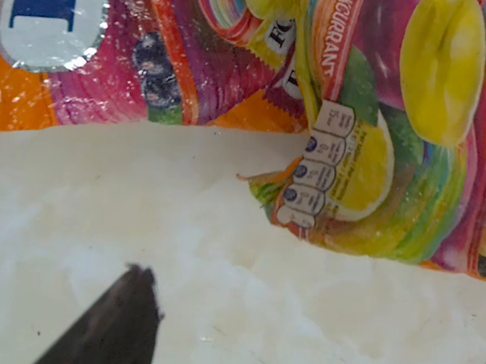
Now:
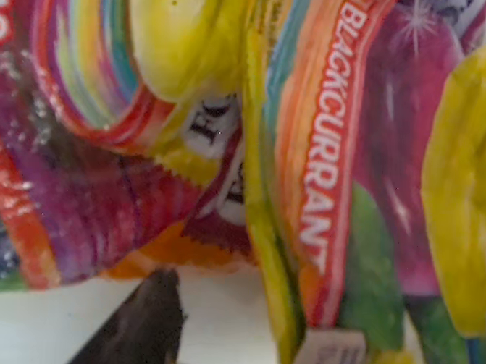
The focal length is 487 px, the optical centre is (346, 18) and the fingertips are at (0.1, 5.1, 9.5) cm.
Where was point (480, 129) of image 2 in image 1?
[438, 36]
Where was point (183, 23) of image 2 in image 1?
out of view
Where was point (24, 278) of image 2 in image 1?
[181, 111]
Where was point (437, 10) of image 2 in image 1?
out of view
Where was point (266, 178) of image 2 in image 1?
[312, 45]
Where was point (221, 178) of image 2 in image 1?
[285, 66]
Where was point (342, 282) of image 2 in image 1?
[341, 82]
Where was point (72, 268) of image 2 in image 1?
[205, 109]
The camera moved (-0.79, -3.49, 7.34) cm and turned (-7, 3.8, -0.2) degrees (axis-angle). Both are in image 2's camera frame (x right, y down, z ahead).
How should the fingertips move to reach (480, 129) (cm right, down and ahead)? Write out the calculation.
In image 1: (438, 36)
Lens distortion: small
With the camera's turn undone = (438, 36) rotated by (7, -3.8, 0.2) degrees = (405, -23)
Parallax in y = -23 - 129 = -152 px
Pixels from centre = -23 - 18 = -41 px
Depth = (focal length * move down - pixels from centre * move ahead) / parallax = (487 * (-3.49) - (-41) * 7.34) / (-152) = (-1699.63 - (-300.94)) / (-152) = -1398.69 / (-152) = 9.2 cm
Right of the camera = (x - centre x) * depth / focal length = (480 - 346) * 9.2 / 487 = 2.5 cm
Down from the camera = (y - centre y) * depth / focal length = (129 - 18) * 9.2 / 487 = 2.1 cm
From the fingertips = (right, down, depth) - fingertips = (2.5, 2.1, 9.2) - (0.1, 5.1, 9.5) = (2.4, -3.0, -0.3) cm
Between the fingers? no
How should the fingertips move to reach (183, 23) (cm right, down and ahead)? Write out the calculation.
In image 1: out of view, so can't triangulate
Depth ≈ 9.1 cm
Right of the camera = (x - centre x) * depth / focal length = (183 - 346) * 9.1 / 487 = -3.0 cm
Down from the camera = (y - centre y) * depth / focal length = (23 - 18) * 9.1 / 487 = 0.1 cm
From the fingertips = (right, down, depth) - fingertips = (-3.0, 0.1, 9.1) - (0.1, 5.1, 9.5) = (-3.1, -5.0, -0.4) cm
Between the fingers? no
